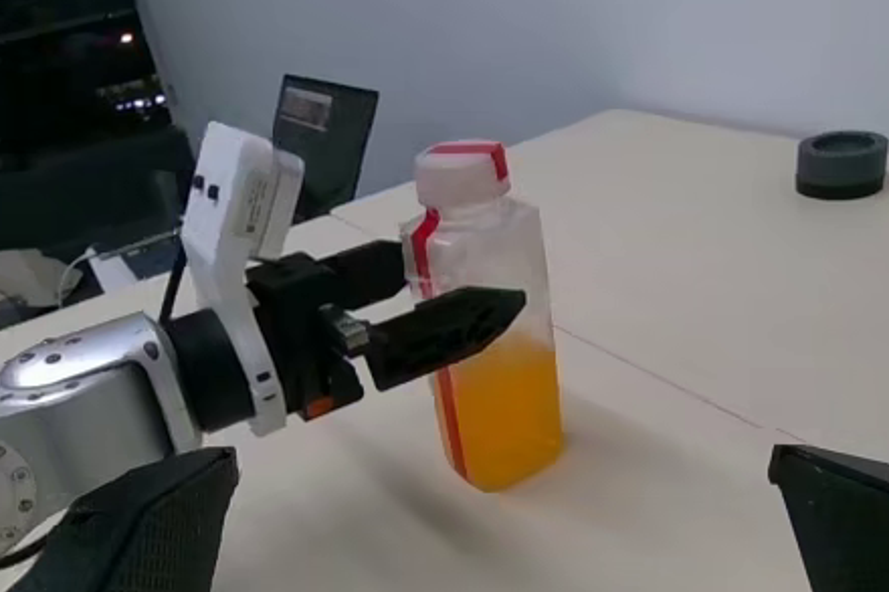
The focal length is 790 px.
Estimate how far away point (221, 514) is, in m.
0.096
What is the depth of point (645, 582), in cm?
30.8
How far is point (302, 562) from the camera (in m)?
0.348
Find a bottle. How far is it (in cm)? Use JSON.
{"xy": [477, 235], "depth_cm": 32.8}
